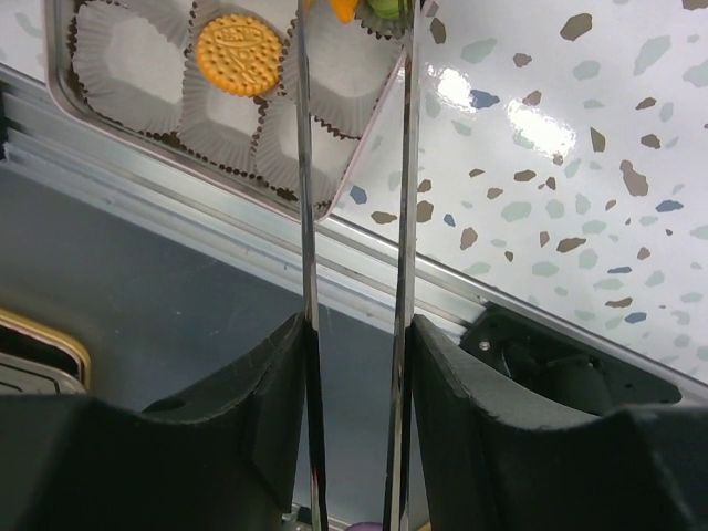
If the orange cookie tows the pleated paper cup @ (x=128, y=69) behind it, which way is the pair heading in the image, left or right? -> Right
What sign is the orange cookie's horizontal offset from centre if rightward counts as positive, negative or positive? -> Negative
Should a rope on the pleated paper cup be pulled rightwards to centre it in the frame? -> Yes
